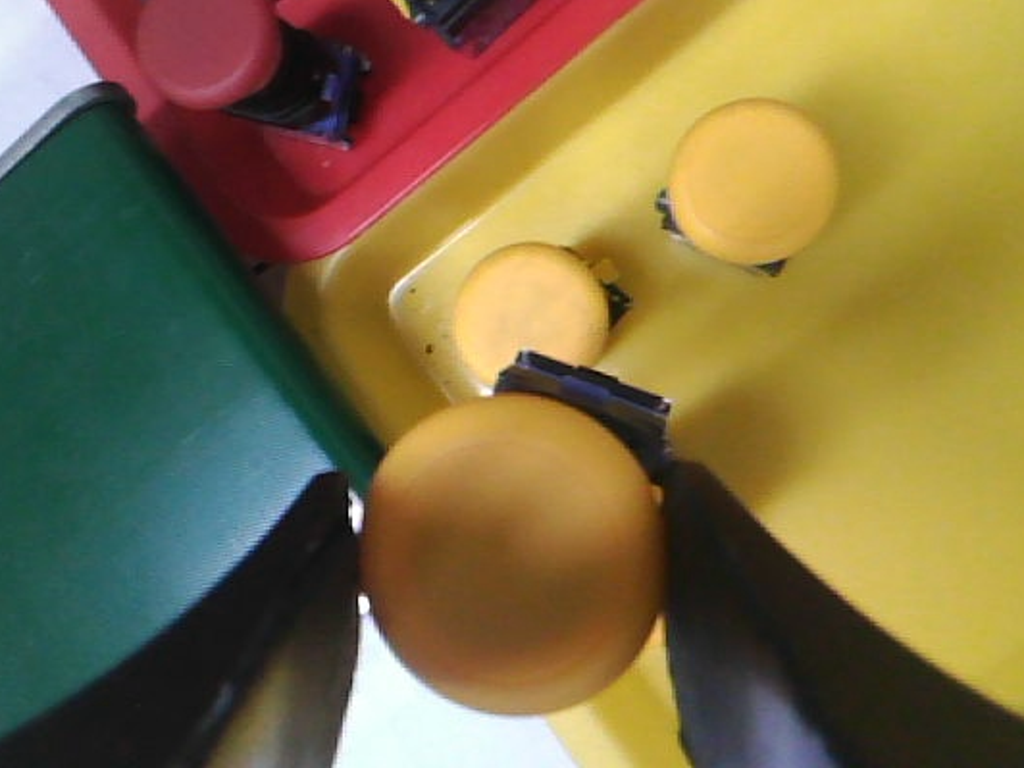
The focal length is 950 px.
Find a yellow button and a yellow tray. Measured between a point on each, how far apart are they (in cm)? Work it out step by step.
Yellow button: pixel (755, 179), depth ≈ 22.1 cm
Yellow tray: pixel (909, 401), depth ≈ 28.2 cm
Difference in the image plane ≈ 8.5 cm
Depth difference = 28.2 − 22.1 = 6.1 cm
Straight-line distance = √(difference in the image plane² + depth difference²) = √(8.5² + 6.1²) = 10.5 cm
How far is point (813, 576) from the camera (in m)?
0.09
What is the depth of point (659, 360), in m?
0.30
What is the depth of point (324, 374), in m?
0.26
